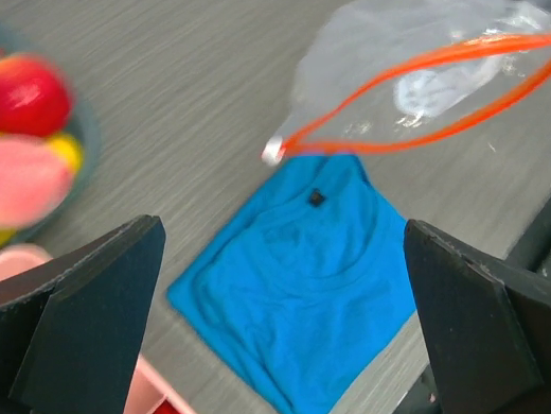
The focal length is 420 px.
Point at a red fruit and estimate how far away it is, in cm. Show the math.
Position in the image: (22, 98)
Opposite edges: (23, 54), (23, 134)
Size in the image = 134 - 54 = 80 px
Real size ~ 6.9 cm
Depth = focal length * real size / size in the image = 420 * 6.9 / 80 = 36.2 cm
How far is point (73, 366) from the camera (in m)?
0.09
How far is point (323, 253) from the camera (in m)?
0.46
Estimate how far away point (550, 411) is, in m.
0.07
